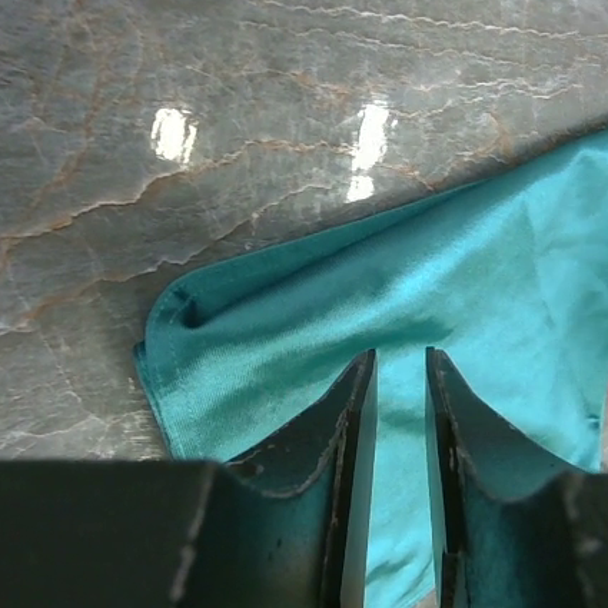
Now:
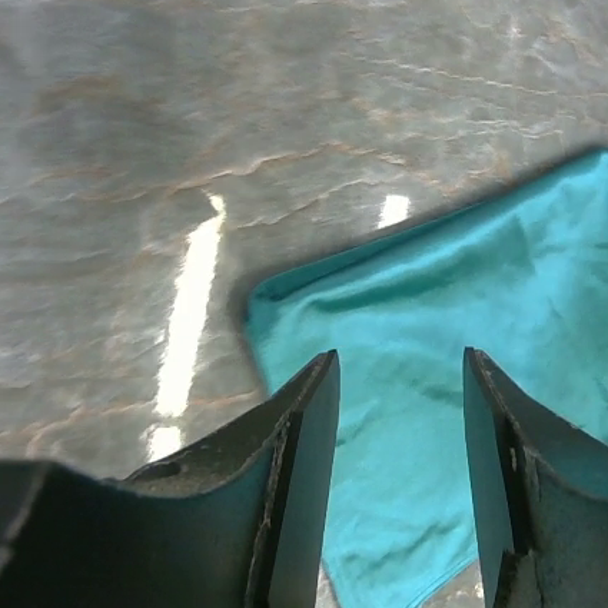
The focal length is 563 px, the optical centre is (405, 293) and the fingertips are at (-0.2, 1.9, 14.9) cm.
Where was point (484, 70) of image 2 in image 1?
[481, 10]
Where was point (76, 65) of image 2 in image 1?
out of view
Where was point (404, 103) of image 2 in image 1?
[367, 70]
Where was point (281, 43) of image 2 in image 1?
out of view
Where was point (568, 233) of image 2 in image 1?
[579, 225]
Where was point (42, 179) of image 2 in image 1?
out of view
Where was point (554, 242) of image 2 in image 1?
[561, 235]
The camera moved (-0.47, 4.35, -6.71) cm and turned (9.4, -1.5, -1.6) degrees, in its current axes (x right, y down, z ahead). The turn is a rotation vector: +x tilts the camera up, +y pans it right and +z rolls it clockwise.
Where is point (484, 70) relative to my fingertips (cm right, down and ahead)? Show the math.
In image 1: (481, 10)
Lens distortion: small
Corrected for the turn = (481, 10) rotated by (-9.4, 1.5, 1.6) degrees = (497, 119)
Shift in y = 119 - 70 = 49 px
Pixels from centre = 119 - 293 = -174 px
Depth = (focal length × move down - pixels from centre × move ahead) / shift = (563 × 4.35 - (-174) × (-6.71)) / 49 = (2449.05 - 1167.54) / 49 = 1281.51 / 49 = 26.2 cm
Right of the camera = (x - centre x) × depth / focal length = (484 - 405) × 26.2 / 563 = 3.7 cm
Down from the camera = (y - centre y) × depth / focal length = (70 - 293) × 26.2 / 563 = -10.4 cm
From the fingertips = (right, down, depth) - fingertips = (3.7, -10.4, 26.2) - (-0.2, 1.9, 14.9) = (3.9, -12.3, 11.3) cm
Between the fingers? no
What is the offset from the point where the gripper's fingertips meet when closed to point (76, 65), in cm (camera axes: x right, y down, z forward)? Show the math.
In image 1: out of view, so can't triangulate
Depth ≈ 17.1 cm
Right of the camera ≈ -10.2 cm
Down from the camera ≈ -7.0 cm
From the fingertips = (right, down, depth) - fingertips = (-10.2, -7.0, 17.1) - (-0.2, 1.9, 14.9) = (-10.0, -8.9, 2.2) cm
Between the fingers? no
